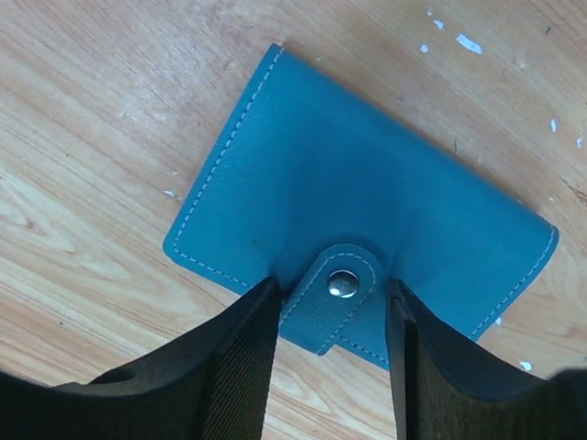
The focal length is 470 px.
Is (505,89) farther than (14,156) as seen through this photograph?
No

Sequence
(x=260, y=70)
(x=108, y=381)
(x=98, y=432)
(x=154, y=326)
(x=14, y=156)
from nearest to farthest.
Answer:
(x=98, y=432) → (x=108, y=381) → (x=260, y=70) → (x=14, y=156) → (x=154, y=326)

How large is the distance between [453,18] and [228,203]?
84 mm

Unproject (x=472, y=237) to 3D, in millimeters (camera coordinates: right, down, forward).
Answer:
(55, 5, 140)

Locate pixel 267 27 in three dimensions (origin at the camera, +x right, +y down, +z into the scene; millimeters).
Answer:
(-7, -55, 138)

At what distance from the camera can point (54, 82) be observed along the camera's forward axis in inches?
5.84

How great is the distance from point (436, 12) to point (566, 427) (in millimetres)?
126

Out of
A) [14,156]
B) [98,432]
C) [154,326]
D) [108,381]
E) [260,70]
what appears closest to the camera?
[98,432]

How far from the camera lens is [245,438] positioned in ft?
0.356

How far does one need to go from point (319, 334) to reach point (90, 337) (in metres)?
0.089

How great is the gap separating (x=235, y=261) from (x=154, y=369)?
7.0cm

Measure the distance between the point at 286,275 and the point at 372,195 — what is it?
0.121 ft

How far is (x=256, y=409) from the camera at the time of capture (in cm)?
11.9

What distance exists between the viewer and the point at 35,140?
0.156 meters

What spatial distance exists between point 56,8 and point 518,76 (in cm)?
13.4

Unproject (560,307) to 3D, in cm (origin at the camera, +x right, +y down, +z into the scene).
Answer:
(10.1, 3.3, 16.6)

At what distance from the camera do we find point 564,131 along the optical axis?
14.1 cm

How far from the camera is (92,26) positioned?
0.142m

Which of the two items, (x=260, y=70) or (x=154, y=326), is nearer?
(x=260, y=70)

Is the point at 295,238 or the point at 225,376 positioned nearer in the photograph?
the point at 225,376

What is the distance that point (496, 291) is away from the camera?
0.478 ft

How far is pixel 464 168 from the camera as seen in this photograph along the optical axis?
0.140m

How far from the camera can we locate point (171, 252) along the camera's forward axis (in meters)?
0.152
